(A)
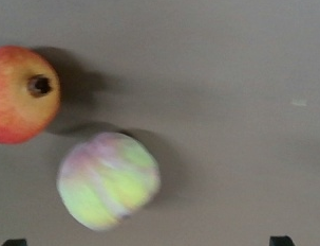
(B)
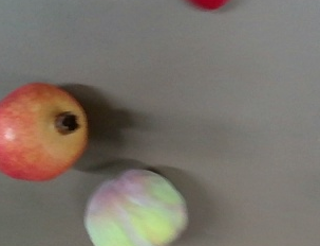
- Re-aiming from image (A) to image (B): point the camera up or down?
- Up
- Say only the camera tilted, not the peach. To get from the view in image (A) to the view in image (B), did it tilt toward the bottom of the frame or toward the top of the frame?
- Toward the top of the frame
